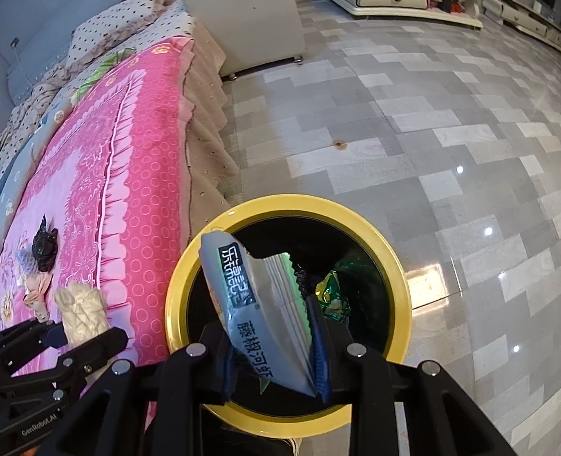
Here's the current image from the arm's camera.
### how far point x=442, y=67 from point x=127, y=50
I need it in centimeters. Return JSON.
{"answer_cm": 152.3}

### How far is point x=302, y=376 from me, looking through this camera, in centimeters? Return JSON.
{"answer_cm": 8.2}

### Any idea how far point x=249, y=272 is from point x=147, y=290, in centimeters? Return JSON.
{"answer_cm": 22.6}

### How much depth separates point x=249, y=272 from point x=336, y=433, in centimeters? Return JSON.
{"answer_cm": 44.6}

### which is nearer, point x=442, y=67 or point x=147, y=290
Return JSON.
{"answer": "point x=147, y=290"}

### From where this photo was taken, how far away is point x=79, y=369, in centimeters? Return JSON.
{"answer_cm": 9.2}

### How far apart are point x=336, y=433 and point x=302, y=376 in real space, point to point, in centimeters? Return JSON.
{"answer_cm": 72.1}

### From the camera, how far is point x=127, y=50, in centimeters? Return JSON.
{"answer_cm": 65.6}

